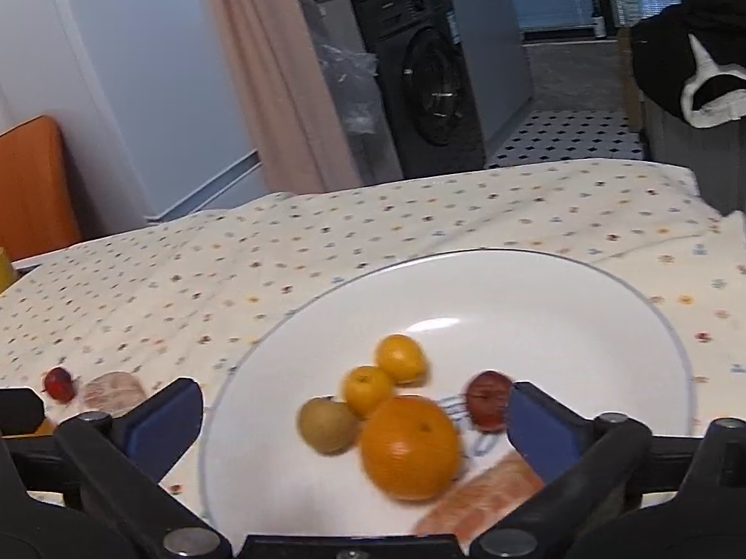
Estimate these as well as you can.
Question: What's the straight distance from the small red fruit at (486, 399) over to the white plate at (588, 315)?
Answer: around 0.067 m

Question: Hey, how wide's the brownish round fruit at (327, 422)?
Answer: around 0.026 m

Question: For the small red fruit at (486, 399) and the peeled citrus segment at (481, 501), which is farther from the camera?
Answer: the small red fruit

